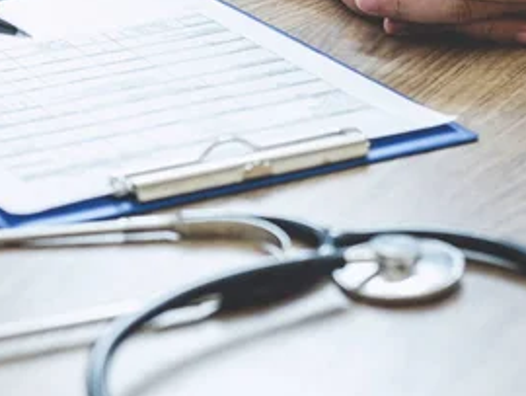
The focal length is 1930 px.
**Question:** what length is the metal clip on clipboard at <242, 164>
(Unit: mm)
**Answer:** 104 mm

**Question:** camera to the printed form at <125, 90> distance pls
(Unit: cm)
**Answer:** 86.2 cm

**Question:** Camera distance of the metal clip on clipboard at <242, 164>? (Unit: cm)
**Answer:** 78.1 cm

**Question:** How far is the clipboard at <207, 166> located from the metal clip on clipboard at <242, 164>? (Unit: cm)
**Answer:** 1.5 cm

